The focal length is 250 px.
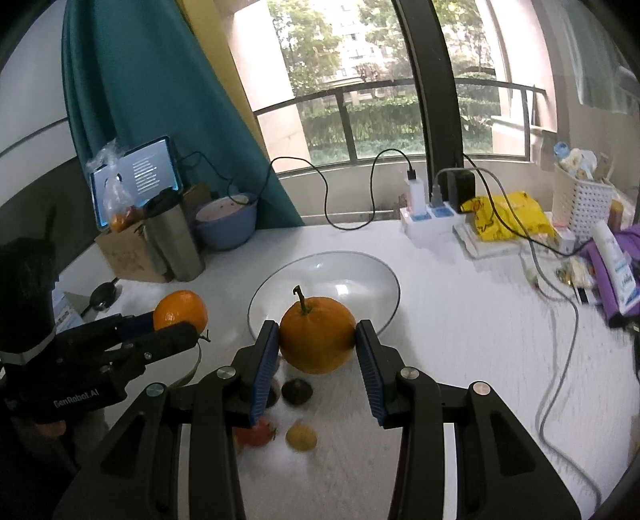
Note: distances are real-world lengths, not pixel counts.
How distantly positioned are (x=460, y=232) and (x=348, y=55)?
68.51 inches

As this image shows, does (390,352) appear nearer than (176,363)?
Yes

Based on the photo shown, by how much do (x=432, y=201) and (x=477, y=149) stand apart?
1.73 m

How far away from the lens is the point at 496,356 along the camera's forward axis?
0.579ft

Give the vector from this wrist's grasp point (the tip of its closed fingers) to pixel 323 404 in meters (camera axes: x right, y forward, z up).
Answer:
(0.005, 0.067, -0.093)

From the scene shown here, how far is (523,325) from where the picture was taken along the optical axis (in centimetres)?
18.8

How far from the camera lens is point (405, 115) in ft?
4.99

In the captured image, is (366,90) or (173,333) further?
(366,90)

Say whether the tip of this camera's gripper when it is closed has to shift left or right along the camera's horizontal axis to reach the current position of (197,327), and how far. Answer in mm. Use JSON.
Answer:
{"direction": "left", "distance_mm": 83}

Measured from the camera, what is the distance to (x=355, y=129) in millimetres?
1697

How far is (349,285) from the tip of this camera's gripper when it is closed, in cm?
19.1

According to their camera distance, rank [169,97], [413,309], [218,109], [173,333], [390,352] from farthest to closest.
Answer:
[169,97], [218,109], [413,309], [173,333], [390,352]

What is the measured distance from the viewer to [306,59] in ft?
4.66

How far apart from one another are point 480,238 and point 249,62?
2.27 m

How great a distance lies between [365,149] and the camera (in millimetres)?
1772

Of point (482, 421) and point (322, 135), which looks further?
point (322, 135)

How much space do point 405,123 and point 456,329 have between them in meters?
1.82

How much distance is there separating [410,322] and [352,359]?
0.07m

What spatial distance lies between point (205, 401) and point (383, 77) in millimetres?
1941

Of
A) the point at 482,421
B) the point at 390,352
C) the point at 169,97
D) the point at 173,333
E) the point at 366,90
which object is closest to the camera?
the point at 482,421

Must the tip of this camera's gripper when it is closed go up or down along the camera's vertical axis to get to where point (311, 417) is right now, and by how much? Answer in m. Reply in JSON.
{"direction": "down", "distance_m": 0.102}

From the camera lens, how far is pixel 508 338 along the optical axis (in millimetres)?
185

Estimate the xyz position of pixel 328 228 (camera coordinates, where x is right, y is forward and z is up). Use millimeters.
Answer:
(23, 483, 65)

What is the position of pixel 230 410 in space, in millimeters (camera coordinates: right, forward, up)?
(-27, 63, -46)

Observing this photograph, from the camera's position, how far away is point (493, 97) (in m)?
1.18

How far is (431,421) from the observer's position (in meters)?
0.05

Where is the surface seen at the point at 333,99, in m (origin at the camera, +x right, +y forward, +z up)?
(0.131, 1.588, 1.234)
